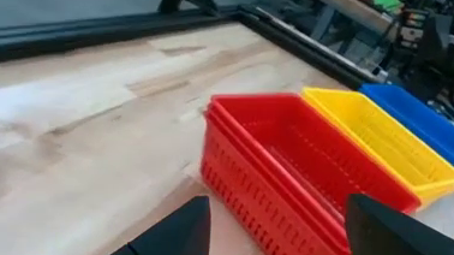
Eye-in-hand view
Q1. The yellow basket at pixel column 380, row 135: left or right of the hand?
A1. right

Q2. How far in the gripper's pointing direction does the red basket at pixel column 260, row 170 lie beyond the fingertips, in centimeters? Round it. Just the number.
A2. 15

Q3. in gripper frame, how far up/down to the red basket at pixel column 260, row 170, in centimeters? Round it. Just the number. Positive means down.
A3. 5

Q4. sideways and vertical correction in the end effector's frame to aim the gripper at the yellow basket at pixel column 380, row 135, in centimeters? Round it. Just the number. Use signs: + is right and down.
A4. (14, 8)

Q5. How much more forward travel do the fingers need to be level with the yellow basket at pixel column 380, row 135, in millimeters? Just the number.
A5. 309

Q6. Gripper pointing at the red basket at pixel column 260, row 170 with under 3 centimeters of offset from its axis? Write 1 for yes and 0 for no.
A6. 0

